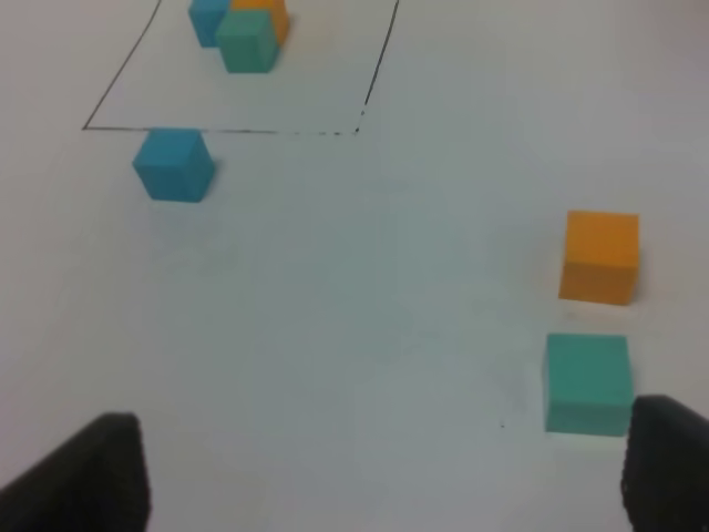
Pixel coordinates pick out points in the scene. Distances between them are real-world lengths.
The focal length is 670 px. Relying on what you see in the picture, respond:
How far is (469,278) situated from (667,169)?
167 mm

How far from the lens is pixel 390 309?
42.7cm

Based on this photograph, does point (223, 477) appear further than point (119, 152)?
No

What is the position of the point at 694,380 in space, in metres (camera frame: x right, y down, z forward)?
(0.185, 0.062, 0.374)

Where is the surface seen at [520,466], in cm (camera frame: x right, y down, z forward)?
(8.5, 10.4, 35.6)

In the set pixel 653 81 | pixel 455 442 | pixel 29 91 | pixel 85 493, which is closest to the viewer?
pixel 85 493

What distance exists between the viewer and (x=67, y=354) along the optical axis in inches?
17.17

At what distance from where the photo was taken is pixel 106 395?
0.413 m

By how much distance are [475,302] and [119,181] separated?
0.299m

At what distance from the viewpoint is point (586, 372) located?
34.9 centimetres

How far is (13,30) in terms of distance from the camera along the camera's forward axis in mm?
703

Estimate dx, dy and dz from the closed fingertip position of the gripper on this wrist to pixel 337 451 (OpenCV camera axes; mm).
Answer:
(-13, 72, 252)

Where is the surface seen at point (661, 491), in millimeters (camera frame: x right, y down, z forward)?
(48, 35, 106)

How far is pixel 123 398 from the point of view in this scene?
41.0cm

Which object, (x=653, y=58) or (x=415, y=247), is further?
(x=653, y=58)

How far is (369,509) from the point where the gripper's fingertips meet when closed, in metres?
0.249

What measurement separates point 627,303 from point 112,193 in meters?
0.380

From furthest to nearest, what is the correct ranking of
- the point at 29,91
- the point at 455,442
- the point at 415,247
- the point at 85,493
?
the point at 29,91
the point at 415,247
the point at 455,442
the point at 85,493

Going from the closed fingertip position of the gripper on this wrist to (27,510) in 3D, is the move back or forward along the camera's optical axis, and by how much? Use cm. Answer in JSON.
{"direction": "back", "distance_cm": 3.5}

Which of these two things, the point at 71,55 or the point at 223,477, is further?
the point at 71,55

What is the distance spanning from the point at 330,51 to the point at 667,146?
0.969 ft

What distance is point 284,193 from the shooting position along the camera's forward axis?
0.505 m

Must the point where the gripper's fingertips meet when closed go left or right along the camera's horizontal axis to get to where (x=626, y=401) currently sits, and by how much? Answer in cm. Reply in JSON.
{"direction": "right", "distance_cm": 13.1}

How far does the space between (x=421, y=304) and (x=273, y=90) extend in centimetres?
26.2

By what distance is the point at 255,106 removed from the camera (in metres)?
0.574

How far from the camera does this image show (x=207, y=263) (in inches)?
18.51

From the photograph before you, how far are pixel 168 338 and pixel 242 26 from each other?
0.285 metres
